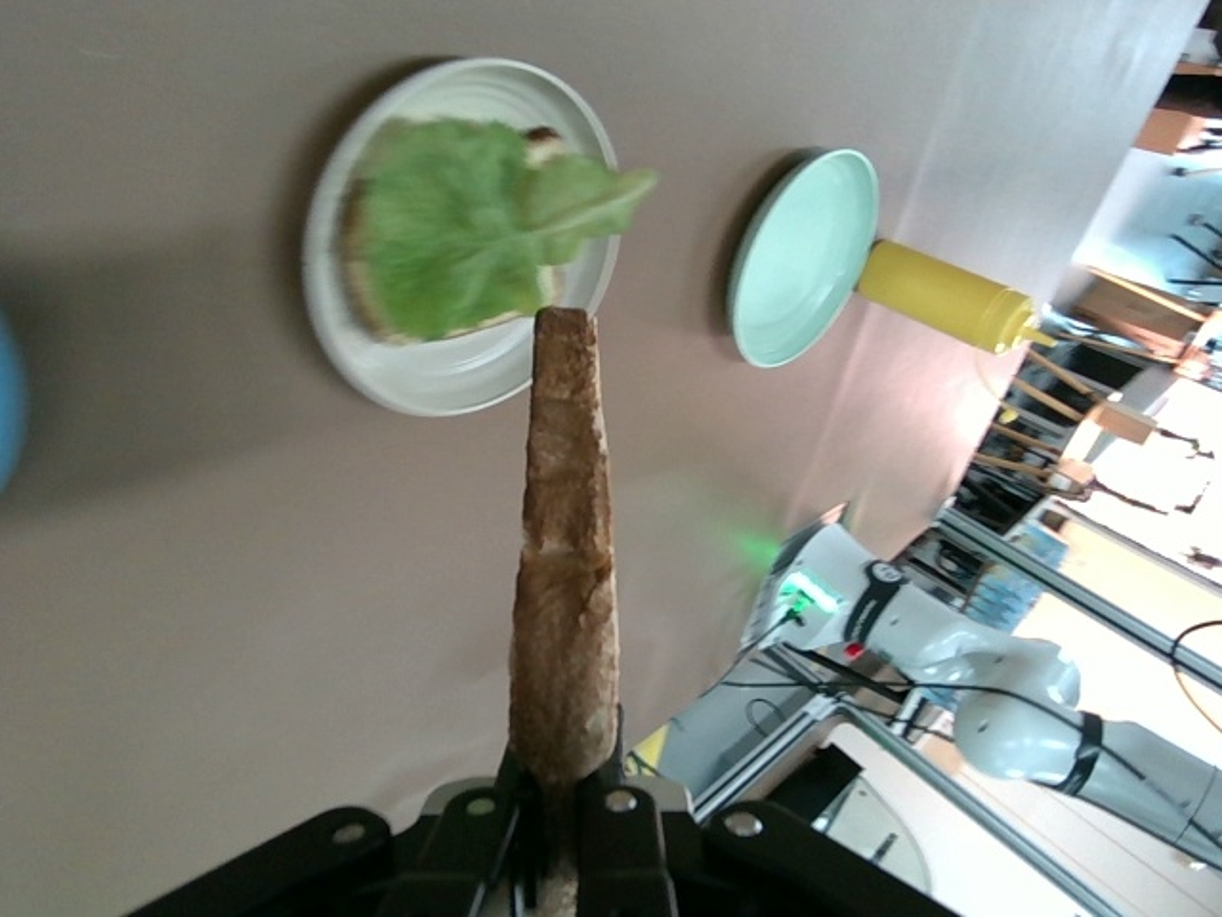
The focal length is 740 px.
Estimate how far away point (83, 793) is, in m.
0.43
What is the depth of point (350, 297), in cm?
38.4
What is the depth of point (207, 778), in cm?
49.6
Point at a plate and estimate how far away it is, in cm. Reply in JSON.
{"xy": [808, 239], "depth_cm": 68.1}
